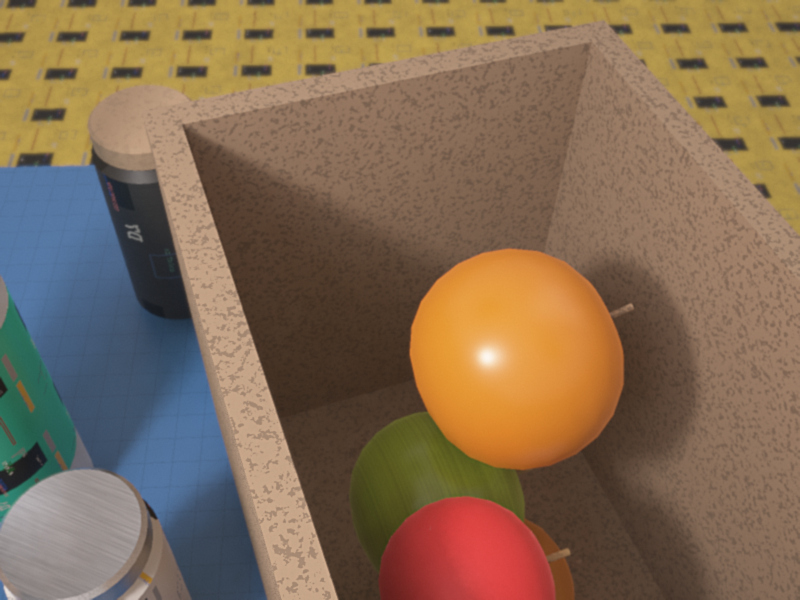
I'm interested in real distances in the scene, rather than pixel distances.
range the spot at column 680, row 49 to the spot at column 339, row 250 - 207.6 centimetres
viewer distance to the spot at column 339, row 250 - 41.1 centimetres
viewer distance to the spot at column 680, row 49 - 224.5 centimetres
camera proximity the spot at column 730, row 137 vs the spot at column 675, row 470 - The spot at column 675, row 470
